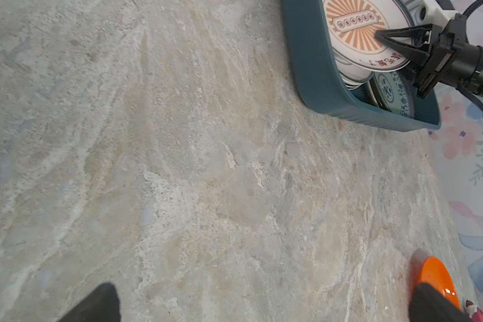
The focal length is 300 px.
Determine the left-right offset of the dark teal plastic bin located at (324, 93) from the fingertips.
Right: 66mm

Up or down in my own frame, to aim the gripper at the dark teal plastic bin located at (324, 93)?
Down

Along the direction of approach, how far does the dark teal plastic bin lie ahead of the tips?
Roughly 269mm

